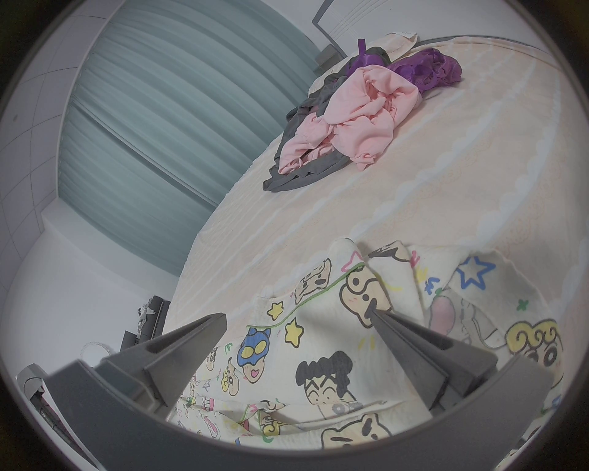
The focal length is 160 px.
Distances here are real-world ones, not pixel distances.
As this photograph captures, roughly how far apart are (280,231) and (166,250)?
2284 millimetres

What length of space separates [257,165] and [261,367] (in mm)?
920

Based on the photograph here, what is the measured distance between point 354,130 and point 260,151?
134.5cm

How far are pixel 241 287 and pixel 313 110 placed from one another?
1.243 feet

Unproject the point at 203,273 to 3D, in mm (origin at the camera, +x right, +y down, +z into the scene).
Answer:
(-322, 137, 509)

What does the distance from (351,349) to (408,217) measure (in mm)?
115

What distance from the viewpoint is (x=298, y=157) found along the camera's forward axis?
0.981 feet

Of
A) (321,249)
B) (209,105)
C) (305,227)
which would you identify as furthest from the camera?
(209,105)

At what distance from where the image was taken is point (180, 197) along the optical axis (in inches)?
55.96

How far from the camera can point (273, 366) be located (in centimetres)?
11.4

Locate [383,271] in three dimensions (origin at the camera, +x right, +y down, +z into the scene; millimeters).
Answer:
(58, 23, 93)

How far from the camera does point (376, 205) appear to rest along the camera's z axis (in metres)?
0.152

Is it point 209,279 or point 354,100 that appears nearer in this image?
point 354,100

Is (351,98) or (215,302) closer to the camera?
(351,98)

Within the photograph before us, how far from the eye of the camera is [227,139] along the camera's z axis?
3.949 feet

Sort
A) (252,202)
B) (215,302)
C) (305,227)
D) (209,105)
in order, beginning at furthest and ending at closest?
(209,105) → (252,202) → (215,302) → (305,227)

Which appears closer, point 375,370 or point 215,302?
point 375,370

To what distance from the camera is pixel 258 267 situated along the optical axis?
0.256 m

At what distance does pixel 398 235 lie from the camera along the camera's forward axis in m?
0.120

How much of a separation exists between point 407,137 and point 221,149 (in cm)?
149.0

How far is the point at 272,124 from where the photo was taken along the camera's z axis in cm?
118.9

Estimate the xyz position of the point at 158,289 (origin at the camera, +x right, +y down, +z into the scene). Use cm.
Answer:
(-201.0, 79.7, 183.0)

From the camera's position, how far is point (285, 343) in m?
0.120
